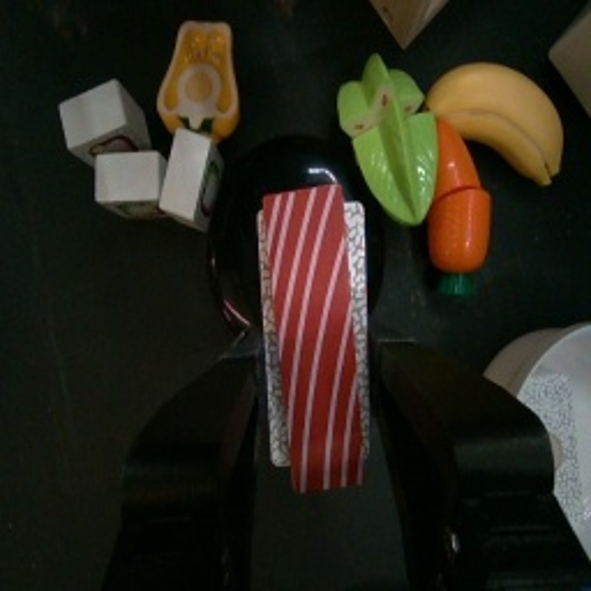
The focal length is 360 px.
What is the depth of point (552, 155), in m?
0.224
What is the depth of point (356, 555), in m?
0.233
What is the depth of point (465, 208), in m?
0.208
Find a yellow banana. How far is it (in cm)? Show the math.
Location: (502, 111)
Endpoints: (444, 76), (562, 149)
Size in pixels = sqrt((562 - 444)^2 + (149 - 76)^2) = 139 px
Real size ≈ 8.2 cm
Distance = focal length * real size / size in pixels = 360 * 8.2 / 139 = 21.2 cm
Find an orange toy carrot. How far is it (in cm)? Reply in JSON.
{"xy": [460, 225], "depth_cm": 20.9}
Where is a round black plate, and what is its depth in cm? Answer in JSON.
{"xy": [296, 176], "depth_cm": 23.0}
